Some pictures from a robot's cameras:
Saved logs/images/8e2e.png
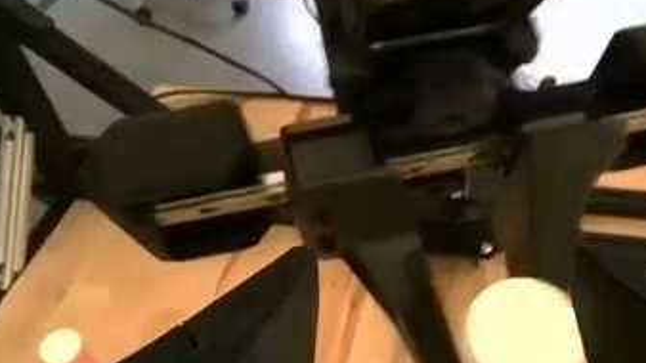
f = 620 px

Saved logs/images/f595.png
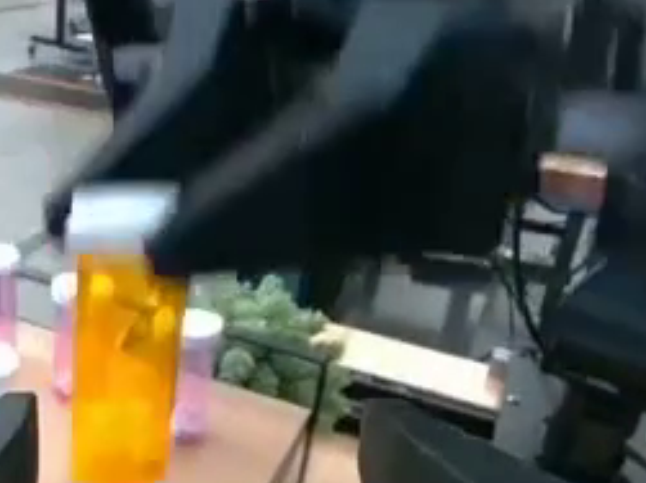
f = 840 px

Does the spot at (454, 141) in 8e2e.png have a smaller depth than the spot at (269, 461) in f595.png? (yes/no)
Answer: yes
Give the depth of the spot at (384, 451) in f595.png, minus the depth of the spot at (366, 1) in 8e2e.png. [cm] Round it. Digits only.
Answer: -2
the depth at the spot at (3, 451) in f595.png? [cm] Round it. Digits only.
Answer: 8
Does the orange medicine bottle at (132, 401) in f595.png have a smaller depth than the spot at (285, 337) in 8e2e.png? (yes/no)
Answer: no
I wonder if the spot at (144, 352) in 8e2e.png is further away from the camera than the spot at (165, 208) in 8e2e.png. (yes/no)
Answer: no
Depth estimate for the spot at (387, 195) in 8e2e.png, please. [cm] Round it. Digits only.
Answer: 16
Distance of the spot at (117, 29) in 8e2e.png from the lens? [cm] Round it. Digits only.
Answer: 248
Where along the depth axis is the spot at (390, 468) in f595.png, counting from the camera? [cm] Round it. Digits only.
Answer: 10
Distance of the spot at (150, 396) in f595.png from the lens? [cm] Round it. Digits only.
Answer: 16
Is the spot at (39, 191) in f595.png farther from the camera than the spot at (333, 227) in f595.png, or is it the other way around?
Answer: spot at (39, 191) in f595.png
